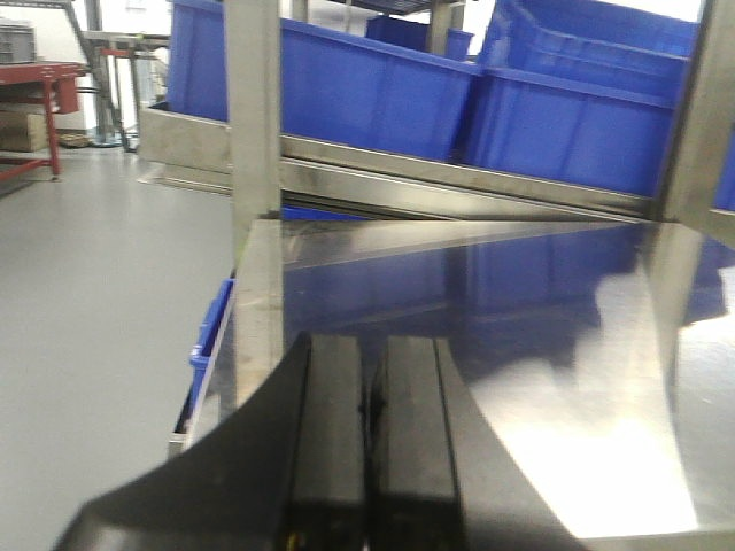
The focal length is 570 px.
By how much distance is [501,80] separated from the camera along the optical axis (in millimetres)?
802

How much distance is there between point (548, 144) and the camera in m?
0.836

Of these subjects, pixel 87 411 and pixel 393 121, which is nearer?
pixel 393 121

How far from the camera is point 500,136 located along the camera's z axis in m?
0.825

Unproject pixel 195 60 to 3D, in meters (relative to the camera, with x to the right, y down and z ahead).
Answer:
(-0.218, -0.262, 0.792)

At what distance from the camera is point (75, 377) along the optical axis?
1.630m

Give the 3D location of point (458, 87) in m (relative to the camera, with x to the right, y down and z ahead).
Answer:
(0.157, -0.241, 0.848)

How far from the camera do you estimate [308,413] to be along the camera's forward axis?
0.088 m

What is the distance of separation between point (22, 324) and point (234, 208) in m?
1.525

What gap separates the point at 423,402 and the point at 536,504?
0.084 ft

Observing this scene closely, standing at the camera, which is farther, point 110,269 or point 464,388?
point 110,269

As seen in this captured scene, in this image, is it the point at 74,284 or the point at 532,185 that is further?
the point at 74,284

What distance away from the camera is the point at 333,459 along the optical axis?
78 mm

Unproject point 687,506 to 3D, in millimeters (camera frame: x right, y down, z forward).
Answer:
(171, 132, 292)

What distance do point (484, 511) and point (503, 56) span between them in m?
0.926

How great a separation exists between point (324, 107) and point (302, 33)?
10.5 centimetres

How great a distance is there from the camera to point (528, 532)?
63 millimetres

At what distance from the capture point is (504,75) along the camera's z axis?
788mm

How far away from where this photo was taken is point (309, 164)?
74.7 cm

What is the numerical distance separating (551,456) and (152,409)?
4.547ft

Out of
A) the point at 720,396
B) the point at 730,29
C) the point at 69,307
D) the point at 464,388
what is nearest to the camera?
the point at 464,388

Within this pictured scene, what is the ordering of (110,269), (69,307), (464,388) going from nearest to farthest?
(464,388)
(69,307)
(110,269)
